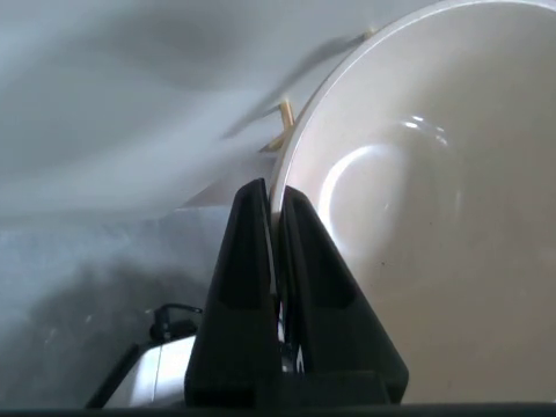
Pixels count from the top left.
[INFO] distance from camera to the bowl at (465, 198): 20.7 centimeters
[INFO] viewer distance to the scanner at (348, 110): scanner not found
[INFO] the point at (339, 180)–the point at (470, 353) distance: 10.3 centimeters
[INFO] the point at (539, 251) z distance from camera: 19.7 centimeters
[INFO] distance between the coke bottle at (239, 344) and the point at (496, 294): not in frame
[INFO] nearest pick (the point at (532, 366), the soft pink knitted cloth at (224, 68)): no soft pink knitted cloth in view
